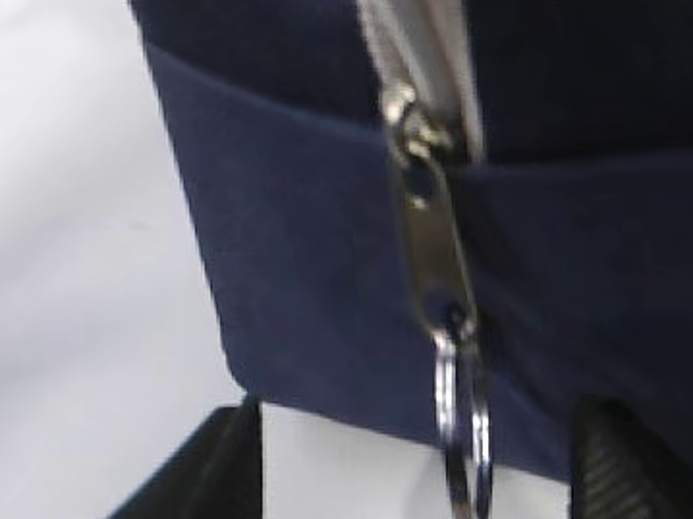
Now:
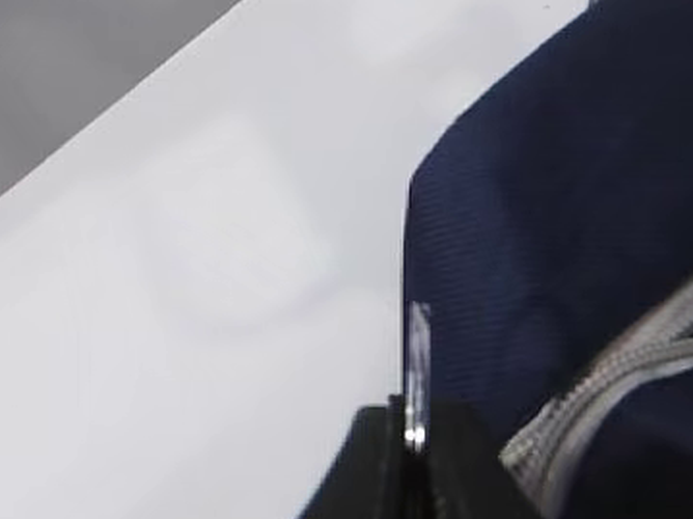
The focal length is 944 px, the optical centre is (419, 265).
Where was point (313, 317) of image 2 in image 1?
[37, 24]
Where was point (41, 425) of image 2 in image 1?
out of view
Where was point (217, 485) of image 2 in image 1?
out of view
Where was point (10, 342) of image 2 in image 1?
out of view
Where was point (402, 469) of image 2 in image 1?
on the gripper
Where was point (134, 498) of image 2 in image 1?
out of view
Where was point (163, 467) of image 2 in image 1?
out of view
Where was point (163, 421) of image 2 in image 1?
out of view
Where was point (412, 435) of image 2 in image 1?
on the gripper
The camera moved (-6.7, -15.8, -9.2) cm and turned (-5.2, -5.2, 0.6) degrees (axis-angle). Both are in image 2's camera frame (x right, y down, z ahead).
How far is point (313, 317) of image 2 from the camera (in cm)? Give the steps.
Same point in image 1: (37, 24)
Lens distortion: small
Without the rotation = (37, 24) rotated by (5.2, 5.2, -0.6) degrees = (122, -57)
Shift in y = -57 − 317 = -374 px
Pixels from centre = -57 − 265 = -322 px
Depth = (focal length × move down − pixels from centre × move ahead) ÷ shift = (944 × (-15.8) − (-322) × (-9.2)) ÷ (-374) = (-14915.2 − 2962.4) ÷ (-374) = -17877.6 ÷ (-374) = 47.8 cm
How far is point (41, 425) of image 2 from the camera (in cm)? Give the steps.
Same point in image 1: out of view, so can't triangulate
Estimated depth ≈ 48.4 cm
